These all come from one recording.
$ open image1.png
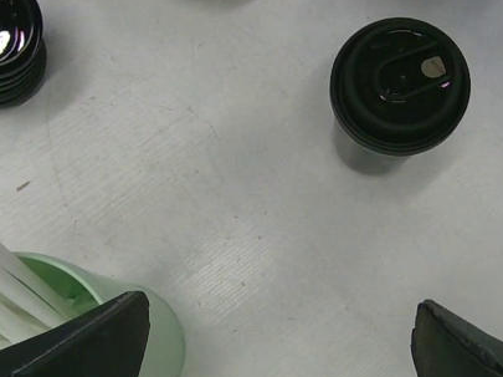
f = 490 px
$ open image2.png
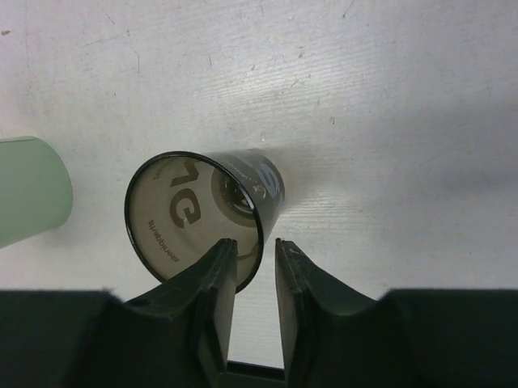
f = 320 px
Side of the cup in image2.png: left.
